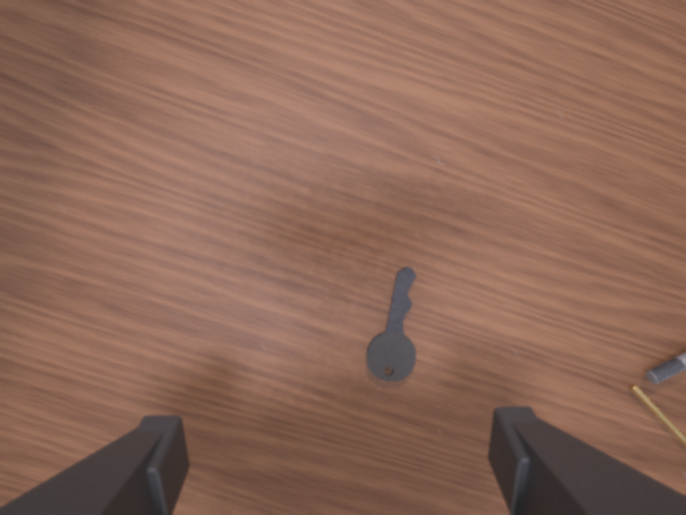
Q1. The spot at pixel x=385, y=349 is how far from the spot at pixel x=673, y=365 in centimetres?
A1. 11.8 centimetres

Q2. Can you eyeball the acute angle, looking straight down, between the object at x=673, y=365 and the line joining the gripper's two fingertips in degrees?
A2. 23 degrees

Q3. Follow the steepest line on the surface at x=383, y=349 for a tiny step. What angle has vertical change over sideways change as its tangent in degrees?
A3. 0 degrees

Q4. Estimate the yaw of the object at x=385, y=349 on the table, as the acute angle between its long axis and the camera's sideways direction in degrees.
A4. 88 degrees

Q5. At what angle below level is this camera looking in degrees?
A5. 85 degrees

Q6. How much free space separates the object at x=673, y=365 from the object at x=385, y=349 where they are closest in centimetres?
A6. 9.7 centimetres

